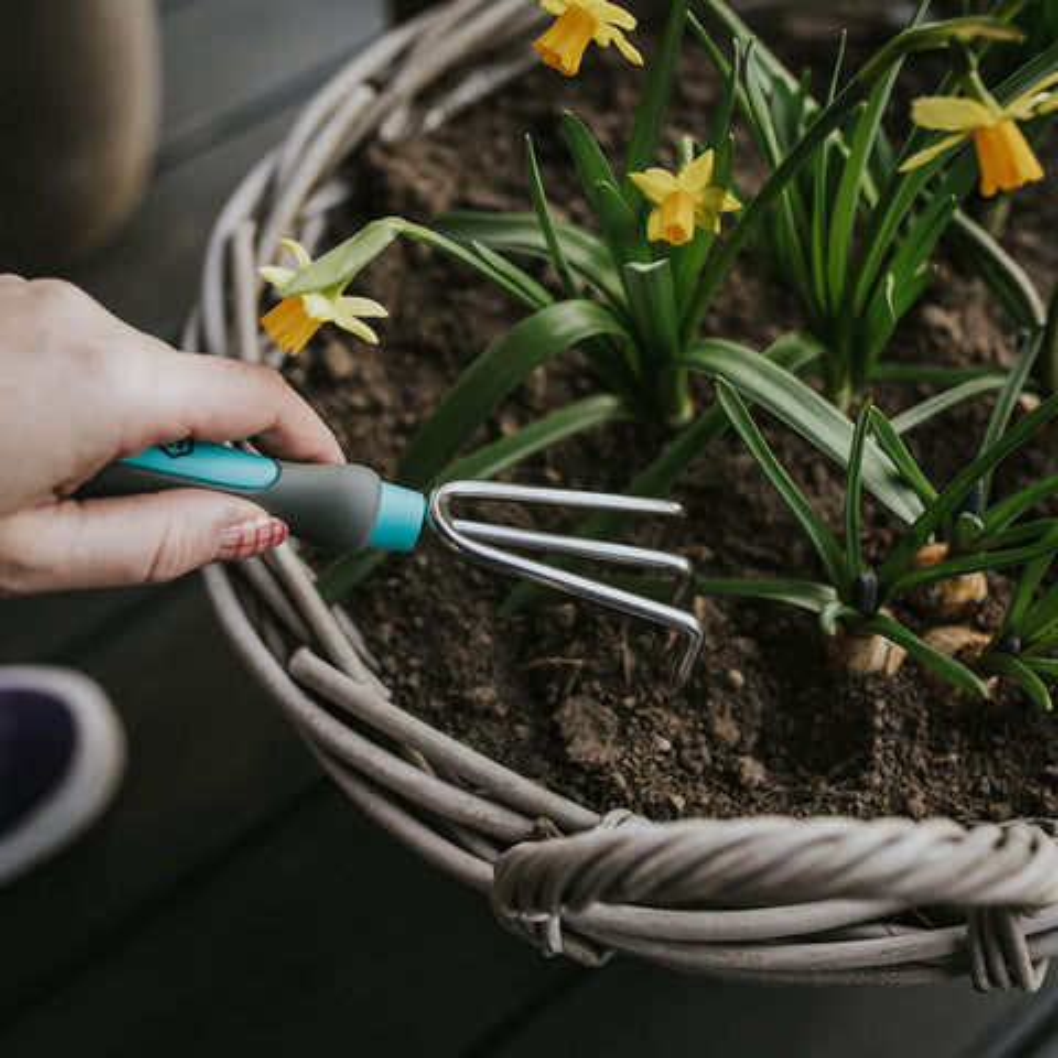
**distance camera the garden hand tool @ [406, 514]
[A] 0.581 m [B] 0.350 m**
A

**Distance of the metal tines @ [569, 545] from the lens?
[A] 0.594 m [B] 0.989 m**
A

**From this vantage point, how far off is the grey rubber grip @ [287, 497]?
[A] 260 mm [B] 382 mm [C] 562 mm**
C

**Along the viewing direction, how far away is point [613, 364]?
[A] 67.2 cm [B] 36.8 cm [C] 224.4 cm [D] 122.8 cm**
A

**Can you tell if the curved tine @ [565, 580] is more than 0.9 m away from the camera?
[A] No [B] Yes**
A

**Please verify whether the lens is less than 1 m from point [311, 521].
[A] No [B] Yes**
B

